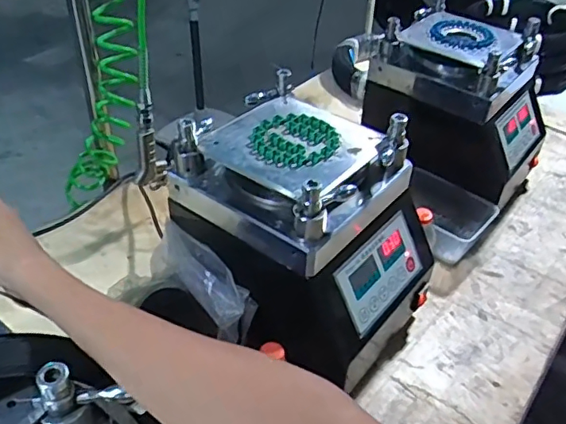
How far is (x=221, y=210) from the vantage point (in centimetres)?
62.1

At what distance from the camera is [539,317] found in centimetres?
80.4

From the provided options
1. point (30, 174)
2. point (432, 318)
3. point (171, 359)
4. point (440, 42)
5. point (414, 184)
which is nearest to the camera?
point (171, 359)

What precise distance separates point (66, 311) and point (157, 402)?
0.305 ft

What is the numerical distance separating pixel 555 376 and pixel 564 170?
0.787 m

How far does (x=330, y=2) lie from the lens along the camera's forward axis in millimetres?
1793

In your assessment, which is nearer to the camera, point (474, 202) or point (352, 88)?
point (474, 202)

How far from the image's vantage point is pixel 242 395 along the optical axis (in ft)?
1.144

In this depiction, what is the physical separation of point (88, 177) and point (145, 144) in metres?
0.195

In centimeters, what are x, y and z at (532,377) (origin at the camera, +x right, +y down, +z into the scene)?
(33.4, 22.2, 71.8)

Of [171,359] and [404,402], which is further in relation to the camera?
[404,402]

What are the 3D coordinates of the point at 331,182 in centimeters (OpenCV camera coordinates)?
(5.2, -3.2, 58.9)

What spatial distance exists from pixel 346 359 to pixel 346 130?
27.2cm

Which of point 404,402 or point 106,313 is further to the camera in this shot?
point 404,402

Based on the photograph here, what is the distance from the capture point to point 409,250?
701mm

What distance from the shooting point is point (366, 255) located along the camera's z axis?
642 mm

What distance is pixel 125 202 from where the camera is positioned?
967 mm

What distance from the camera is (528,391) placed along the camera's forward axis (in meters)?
0.703

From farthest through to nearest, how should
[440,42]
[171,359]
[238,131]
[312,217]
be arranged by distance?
1. [440,42]
2. [238,131]
3. [312,217]
4. [171,359]

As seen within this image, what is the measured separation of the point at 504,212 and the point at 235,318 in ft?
1.949

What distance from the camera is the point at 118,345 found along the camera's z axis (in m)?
0.384

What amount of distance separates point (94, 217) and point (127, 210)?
0.177ft

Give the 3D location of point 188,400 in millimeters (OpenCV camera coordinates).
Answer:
(-62, 123, 360)
